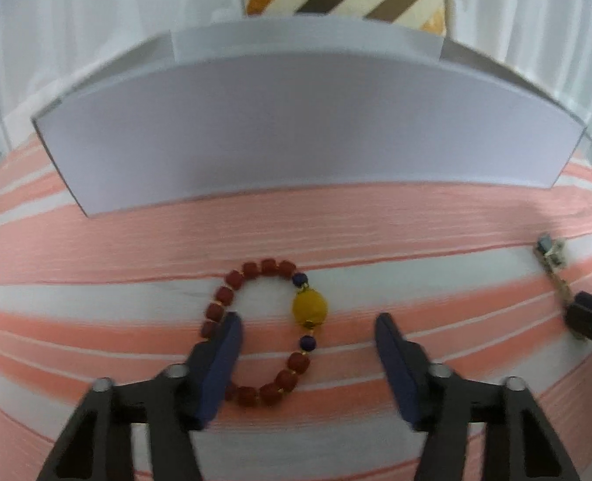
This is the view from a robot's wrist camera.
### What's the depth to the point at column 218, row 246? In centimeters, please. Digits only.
15.2

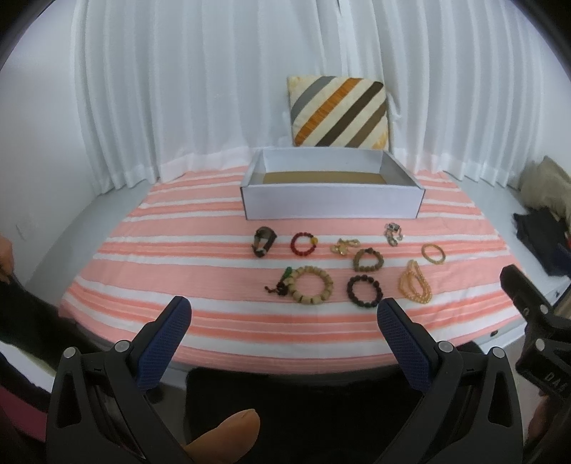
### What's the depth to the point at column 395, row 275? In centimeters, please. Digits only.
41.0

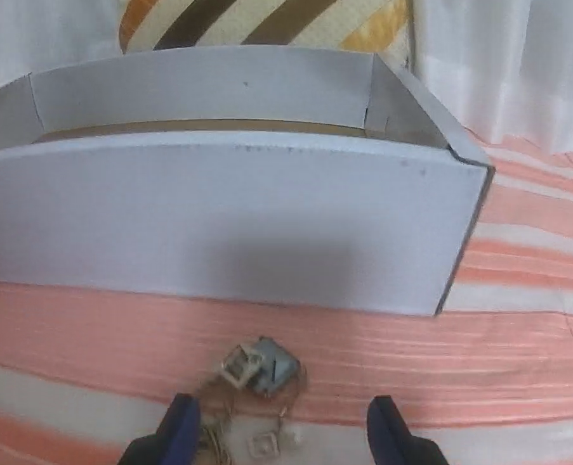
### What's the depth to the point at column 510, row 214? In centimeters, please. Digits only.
32.1

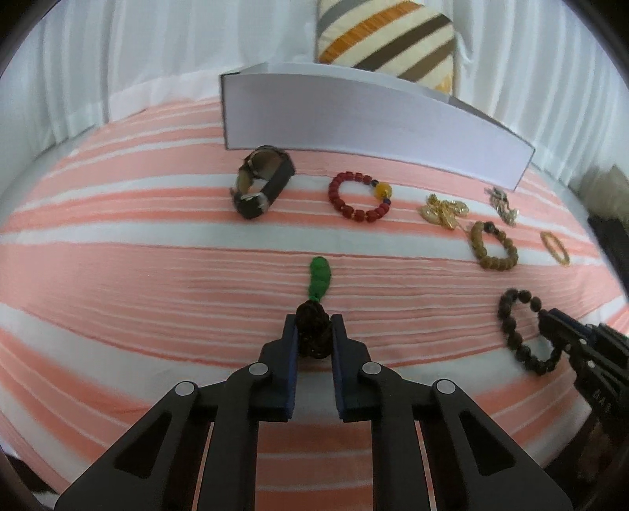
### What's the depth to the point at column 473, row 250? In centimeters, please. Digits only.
19.0

